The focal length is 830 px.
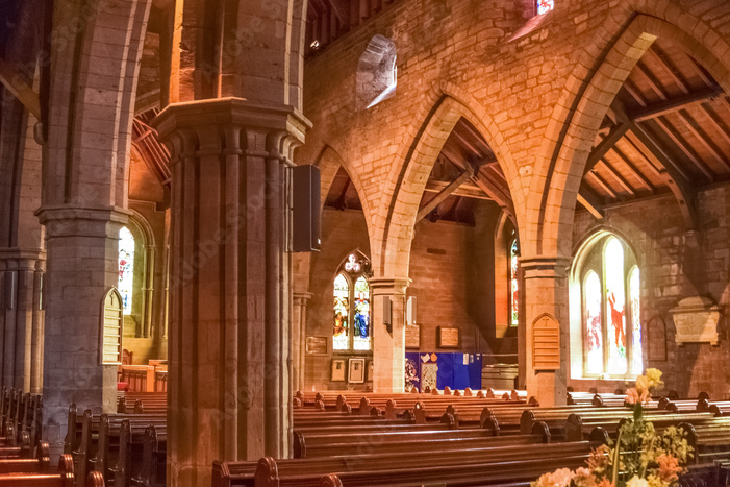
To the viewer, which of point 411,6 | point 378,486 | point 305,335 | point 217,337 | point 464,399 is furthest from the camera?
point 305,335

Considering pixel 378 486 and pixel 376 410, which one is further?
pixel 376 410

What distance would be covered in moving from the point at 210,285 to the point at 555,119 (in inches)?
315

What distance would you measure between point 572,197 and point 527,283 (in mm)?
1444

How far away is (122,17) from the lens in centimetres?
940

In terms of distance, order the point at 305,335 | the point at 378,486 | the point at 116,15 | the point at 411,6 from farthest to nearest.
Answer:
the point at 305,335 > the point at 411,6 > the point at 116,15 > the point at 378,486

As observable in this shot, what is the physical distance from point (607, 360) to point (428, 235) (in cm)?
645

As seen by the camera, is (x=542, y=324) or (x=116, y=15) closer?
(x=116, y=15)

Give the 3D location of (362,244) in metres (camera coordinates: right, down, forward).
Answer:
(-0.07, 0.03, 22.94)

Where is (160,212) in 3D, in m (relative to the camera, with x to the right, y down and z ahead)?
(-5.75, -0.88, 23.20)

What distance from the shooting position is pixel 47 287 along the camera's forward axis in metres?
9.16

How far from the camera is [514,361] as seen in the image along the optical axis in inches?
920

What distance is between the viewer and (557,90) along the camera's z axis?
12378 millimetres

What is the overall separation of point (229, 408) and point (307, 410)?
181 inches

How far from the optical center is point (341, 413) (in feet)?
31.2

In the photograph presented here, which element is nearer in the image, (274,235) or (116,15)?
(274,235)

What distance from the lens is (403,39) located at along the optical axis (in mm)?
15794

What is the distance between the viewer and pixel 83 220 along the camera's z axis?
9224 millimetres

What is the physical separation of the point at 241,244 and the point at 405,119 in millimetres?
10205

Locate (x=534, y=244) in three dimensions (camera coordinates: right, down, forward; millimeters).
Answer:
(2550, 14, 12711)

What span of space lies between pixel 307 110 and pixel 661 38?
29.9 ft

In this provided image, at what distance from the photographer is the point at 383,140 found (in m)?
16.1

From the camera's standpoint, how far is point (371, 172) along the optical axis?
54.2ft
